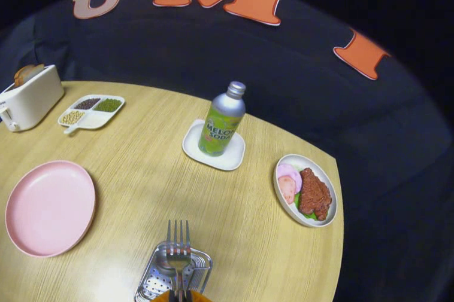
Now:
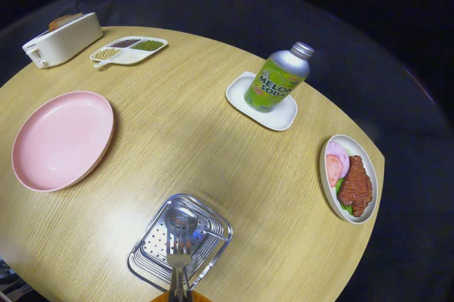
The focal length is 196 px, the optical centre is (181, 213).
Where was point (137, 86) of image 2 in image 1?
[105, 152]
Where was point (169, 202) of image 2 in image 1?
[156, 250]
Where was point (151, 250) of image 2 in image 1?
[150, 293]
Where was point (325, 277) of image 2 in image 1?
[313, 279]
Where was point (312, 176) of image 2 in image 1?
[271, 200]
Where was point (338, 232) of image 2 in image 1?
[309, 238]
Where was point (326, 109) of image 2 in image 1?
[270, 135]
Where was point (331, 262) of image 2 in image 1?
[313, 265]
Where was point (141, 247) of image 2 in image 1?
[141, 292]
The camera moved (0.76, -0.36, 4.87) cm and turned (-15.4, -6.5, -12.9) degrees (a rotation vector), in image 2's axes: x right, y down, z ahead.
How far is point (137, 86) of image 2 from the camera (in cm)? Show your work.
Match in image 1: (105, 152)
Lens distortion: too large to triangulate
Depth ~ 26.8 cm
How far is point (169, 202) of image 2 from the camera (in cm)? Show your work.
Match in image 1: (156, 250)
Lens distortion: too large to triangulate
Depth ~ 26.2 cm
